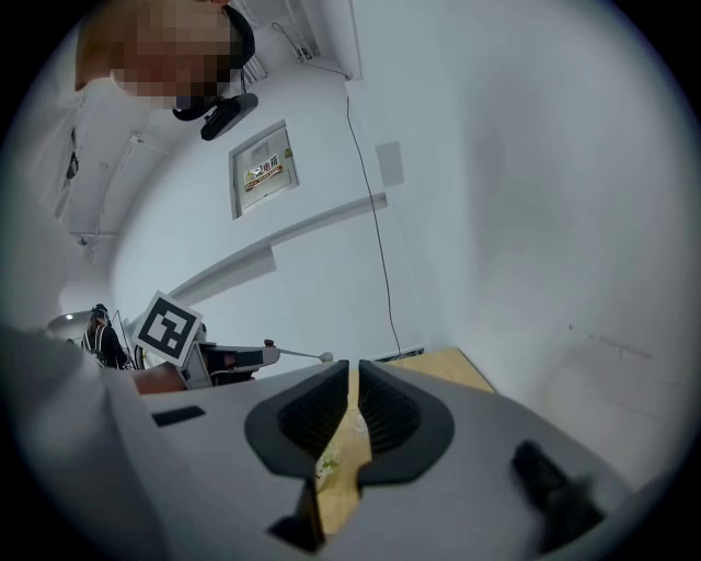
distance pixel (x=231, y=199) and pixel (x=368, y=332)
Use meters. About 1.154 meters.
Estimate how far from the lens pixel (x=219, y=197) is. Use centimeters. Its depth is about 86.2 centimeters.
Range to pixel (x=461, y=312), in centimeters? Pixel (x=461, y=312) sits about 51.3 centimeters away.
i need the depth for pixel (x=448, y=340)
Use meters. Somewhere near 0.707 meters.
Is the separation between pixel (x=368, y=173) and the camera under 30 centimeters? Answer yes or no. no
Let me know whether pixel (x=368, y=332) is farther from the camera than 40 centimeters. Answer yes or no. yes
